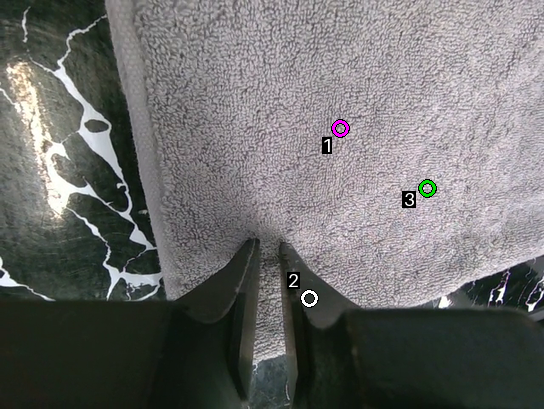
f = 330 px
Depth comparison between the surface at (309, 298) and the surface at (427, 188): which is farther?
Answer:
the surface at (427, 188)
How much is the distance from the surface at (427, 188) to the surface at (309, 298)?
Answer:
11.9 cm
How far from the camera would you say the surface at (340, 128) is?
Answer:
14.1 cm
